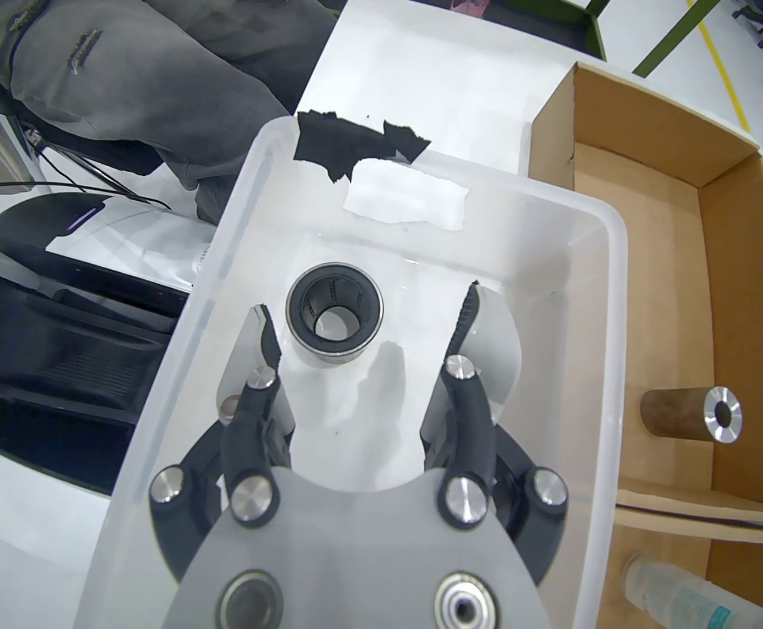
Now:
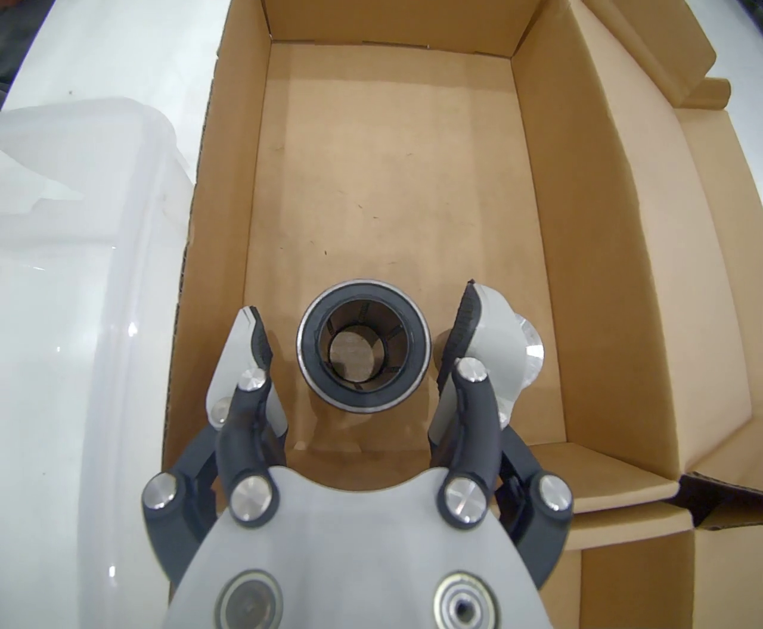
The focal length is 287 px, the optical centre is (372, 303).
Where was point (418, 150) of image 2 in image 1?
[638, 246]
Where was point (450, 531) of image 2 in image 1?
on the gripper
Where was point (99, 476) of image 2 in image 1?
[617, 449]
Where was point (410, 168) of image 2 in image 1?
[632, 258]
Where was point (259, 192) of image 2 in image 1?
hidden
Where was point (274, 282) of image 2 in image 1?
hidden
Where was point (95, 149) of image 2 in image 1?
[538, 216]
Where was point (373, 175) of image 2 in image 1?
hidden
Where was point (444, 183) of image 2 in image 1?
[654, 276]
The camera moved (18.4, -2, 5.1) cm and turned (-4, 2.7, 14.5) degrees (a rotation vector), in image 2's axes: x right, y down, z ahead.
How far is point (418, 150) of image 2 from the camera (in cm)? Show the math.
Same point in image 1: (638, 246)
Lens distortion: too large to triangulate
Depth ≈ 20.9 cm
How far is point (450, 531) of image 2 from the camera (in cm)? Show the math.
Same point in image 1: it moves with the camera, so can't triangulate
Depth ≈ 5.3 cm
